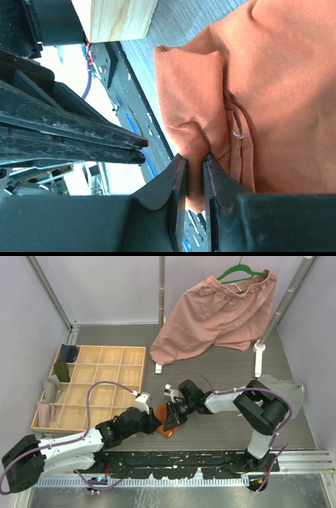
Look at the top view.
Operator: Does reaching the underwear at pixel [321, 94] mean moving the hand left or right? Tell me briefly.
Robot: Aligning the TCP with the underwear at pixel [321, 94] requires a shift to the right.
